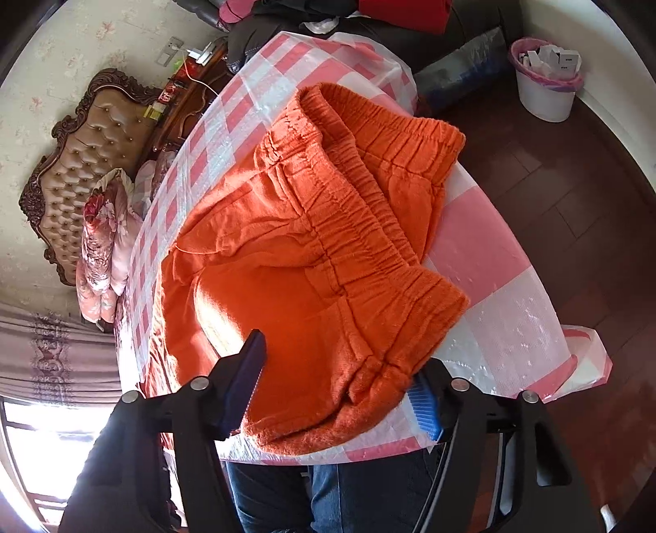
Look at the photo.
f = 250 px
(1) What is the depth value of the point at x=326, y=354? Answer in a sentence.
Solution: That's 109 mm.
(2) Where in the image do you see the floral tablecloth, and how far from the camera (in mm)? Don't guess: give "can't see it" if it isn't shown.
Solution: can't see it
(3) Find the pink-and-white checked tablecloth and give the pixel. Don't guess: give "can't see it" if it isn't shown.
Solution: x=496, y=288
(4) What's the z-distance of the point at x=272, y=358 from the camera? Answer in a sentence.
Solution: That's 116 mm.
